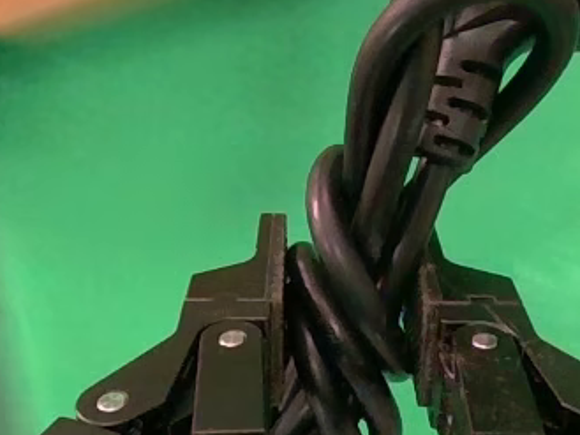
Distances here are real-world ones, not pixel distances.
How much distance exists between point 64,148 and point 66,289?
0.255ft

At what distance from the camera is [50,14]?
0.406m

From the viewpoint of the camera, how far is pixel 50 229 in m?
0.424

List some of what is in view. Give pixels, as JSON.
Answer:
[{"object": "power cord", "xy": [401, 157]}]

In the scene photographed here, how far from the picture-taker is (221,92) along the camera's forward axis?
39.4cm

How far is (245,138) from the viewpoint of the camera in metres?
0.394

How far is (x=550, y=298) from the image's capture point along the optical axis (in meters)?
0.362

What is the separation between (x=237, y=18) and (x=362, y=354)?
0.278 meters

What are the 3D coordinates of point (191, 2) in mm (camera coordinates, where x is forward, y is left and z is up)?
(391, 50, 109)

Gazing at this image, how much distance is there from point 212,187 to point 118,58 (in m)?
0.083

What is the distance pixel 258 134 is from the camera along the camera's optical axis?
1.286ft

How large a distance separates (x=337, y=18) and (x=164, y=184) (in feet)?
0.404

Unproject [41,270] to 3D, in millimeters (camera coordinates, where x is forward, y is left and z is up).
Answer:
(427, 138, -30)

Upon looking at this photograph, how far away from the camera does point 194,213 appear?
0.405 m

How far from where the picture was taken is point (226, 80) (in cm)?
39.3
